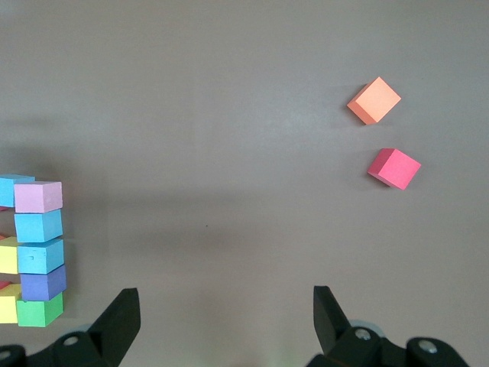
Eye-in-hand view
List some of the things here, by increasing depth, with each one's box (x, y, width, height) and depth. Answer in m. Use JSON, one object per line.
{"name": "orange cube", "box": [347, 76, 54, 49], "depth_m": 0.551}
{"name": "pink cube", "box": [368, 148, 53, 42], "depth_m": 0.569}
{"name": "pink cube", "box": [14, 181, 49, 32], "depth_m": 0.600}
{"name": "blue cube", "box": [0, 174, 35, 34], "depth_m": 0.601}
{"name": "blue cube", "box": [15, 209, 48, 33], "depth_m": 0.613}
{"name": "yellow cube", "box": [0, 237, 20, 37], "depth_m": 0.622}
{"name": "blue cube", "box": [17, 239, 47, 35], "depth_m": 0.623}
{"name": "purple cube", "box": [21, 265, 45, 36], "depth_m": 0.631}
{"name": "green cube", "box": [17, 293, 46, 34], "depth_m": 0.638}

